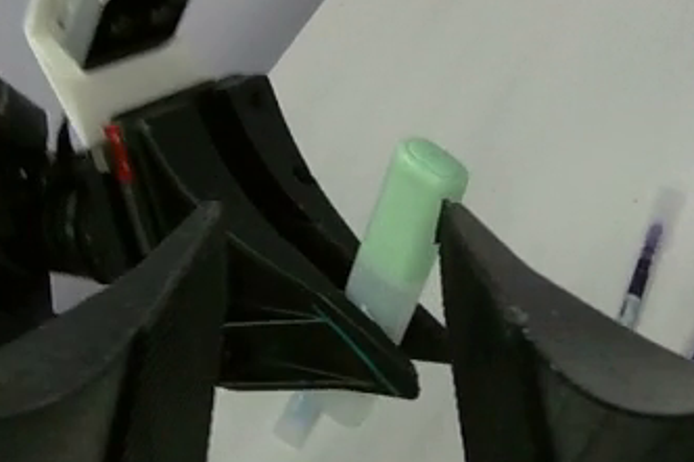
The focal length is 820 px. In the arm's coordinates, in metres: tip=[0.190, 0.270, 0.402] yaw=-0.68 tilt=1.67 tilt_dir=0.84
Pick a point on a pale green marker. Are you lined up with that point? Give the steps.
Pale green marker: pixel (398, 253)
Spot straight below the gripper: below the picture
Offset right in the picture ≈ -0.026 m
Offset up in the picture ≈ 0.060 m
Picture right, in the arm's axes = (cos(yaw), sin(yaw)) = (cos(-0.68), sin(-0.68)) = (0.778, -0.629)
Picture up, in the arm's axes = (-sin(yaw), cos(yaw)) = (0.629, 0.778)
Move = offset right * picture right + offset up * picture up = -0.026 * (0.778, -0.629) + 0.060 * (0.629, 0.778) = (0.018, 0.063) m
New position = tip + move = (0.190, 0.270) + (0.018, 0.063) = (0.208, 0.333) m
Length of the move = sqrt(0.018^2 + 0.063^2) = 0.066 m
Lined up (within 0.02 m)? 0.066 >= 0.02, so no
